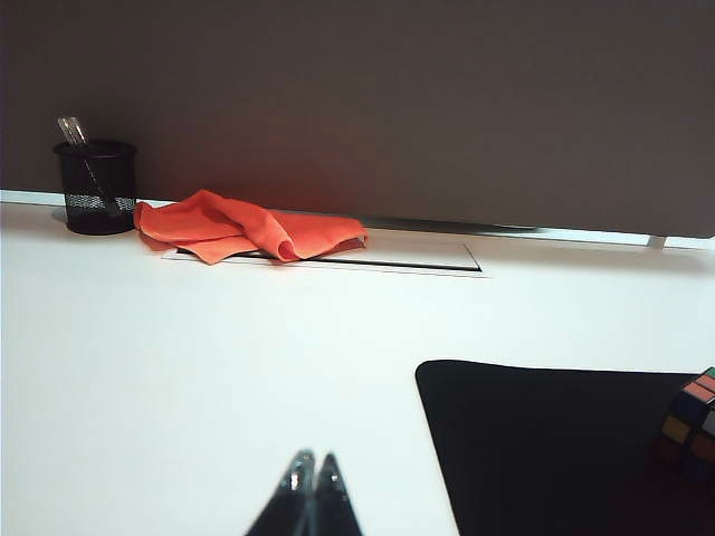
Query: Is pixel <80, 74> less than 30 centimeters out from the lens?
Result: No.
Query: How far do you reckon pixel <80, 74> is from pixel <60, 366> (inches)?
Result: Looks like 16.1 inches.
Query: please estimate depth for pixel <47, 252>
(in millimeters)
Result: About 567 millimeters.
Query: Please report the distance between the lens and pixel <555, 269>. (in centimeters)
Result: It's about 66.6 centimeters away.
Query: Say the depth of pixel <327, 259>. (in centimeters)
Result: About 62.5 centimeters from the camera.
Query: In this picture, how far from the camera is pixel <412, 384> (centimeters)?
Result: About 41.1 centimeters from the camera.
